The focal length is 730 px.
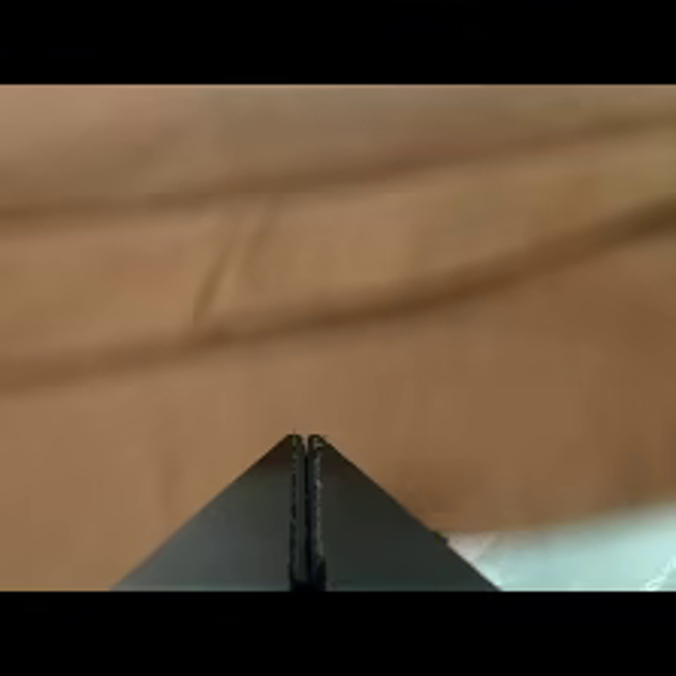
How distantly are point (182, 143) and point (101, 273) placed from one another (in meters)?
0.056

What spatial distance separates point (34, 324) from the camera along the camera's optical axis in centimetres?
23.5

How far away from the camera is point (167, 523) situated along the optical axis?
0.849ft

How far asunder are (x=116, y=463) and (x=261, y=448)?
2.17 inches

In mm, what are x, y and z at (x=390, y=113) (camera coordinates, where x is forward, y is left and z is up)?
(308, -32, 101)

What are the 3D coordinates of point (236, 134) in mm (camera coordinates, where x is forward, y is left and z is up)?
(271, 29, 81)

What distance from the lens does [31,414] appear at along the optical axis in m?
0.233

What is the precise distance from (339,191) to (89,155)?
10.0 cm

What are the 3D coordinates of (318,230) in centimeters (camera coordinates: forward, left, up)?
(29.1, -0.1, 4.8)

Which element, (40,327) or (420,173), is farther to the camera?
(420,173)

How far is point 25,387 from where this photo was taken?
0.766 ft

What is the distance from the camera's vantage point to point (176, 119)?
258 mm

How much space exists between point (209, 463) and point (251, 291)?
0.066 m

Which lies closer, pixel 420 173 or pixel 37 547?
pixel 37 547

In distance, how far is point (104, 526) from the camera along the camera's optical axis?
24.6 cm

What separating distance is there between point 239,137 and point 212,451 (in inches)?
4.63

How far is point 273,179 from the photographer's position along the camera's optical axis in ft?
0.917

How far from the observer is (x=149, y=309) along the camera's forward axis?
0.255m

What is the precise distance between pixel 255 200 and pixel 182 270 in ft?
0.132

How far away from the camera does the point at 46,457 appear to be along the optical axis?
235 millimetres

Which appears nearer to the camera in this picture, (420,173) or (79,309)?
(79,309)
